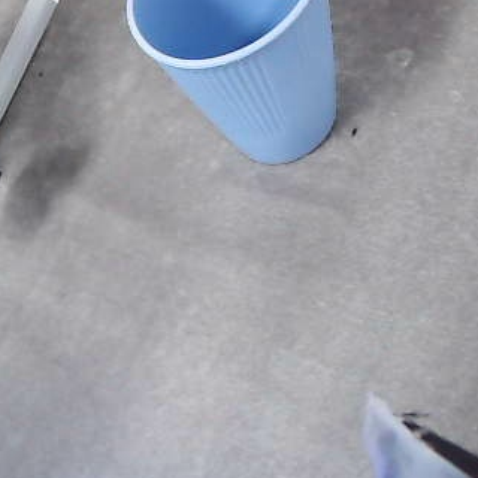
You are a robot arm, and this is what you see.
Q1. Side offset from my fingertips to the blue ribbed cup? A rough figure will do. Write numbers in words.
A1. four centimetres right

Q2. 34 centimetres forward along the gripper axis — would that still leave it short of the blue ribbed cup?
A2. no

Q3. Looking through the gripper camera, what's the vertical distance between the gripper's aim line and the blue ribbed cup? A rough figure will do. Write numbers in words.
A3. eight centimetres up

